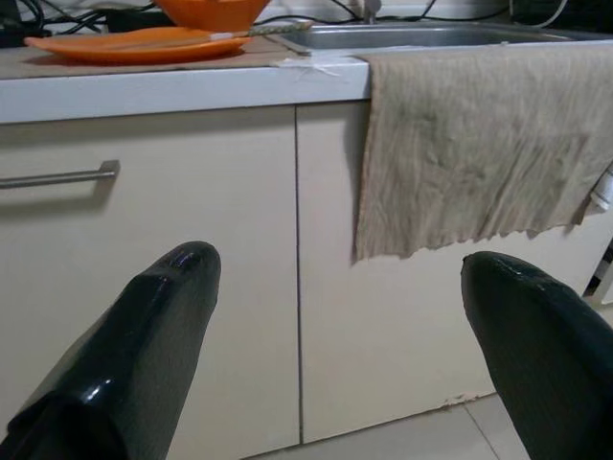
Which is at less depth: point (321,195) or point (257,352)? point (321,195)
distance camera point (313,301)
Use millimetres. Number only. 571
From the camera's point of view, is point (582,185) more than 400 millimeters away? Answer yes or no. Yes.
